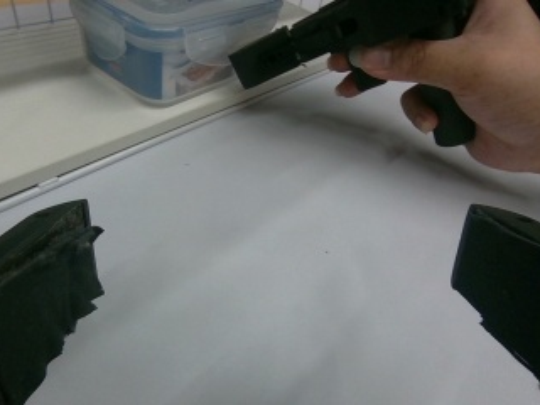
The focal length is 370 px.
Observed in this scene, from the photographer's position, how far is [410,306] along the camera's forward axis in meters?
0.177

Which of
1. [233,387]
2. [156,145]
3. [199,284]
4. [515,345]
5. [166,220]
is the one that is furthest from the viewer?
[156,145]

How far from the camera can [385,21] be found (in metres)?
0.182

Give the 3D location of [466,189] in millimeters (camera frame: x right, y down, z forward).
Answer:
(130, -8, 254)

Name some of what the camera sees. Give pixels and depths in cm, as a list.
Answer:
- container [161, 41]: 20.0 cm

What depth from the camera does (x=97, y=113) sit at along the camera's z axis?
0.209 metres

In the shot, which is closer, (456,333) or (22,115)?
(456,333)

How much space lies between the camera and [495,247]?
0.275ft

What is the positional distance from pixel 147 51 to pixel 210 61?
43mm

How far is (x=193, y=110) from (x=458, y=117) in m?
0.160

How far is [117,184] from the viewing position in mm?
192

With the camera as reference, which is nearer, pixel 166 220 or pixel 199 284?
pixel 199 284

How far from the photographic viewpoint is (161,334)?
141 mm

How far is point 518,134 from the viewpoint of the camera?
0.669 ft

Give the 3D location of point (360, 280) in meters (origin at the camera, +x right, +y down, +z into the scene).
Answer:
(0.043, 0.038, 0.182)

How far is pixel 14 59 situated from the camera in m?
0.230

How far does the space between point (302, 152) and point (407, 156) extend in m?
0.079

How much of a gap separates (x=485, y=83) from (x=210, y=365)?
184 millimetres
